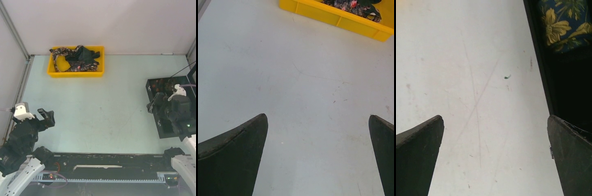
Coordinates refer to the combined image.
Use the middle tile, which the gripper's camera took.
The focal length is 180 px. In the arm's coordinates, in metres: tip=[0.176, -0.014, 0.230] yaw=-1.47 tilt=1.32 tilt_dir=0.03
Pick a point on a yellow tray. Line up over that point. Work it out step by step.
Yellow tray: at (342, 20)
Spot straight below the gripper: (285, 153)
Gap right in the picture ≈ 0.127 m
Gap up in the picture ≈ 0.368 m
Picture right, in the arm's axes = (cos(yaw), sin(yaw)) = (cos(-1.47), sin(-1.47)) = (0.101, -0.995)
Picture up, in the arm's axes = (-sin(yaw), cos(yaw)) = (0.995, 0.101)
Move = gap right × picture right + gap up × picture up = 0.127 × (0.101, -0.995) + 0.368 × (0.995, 0.101) = (0.379, -0.089) m
Target = tip + move = (0.176, -0.014) + (0.379, -0.089) = (0.555, -0.103) m
Length of the move = √(0.379² + (-0.089)²) = 0.389 m
Lined up to begin with (within 0.02 m)? 0.389 ≥ 0.02, so no
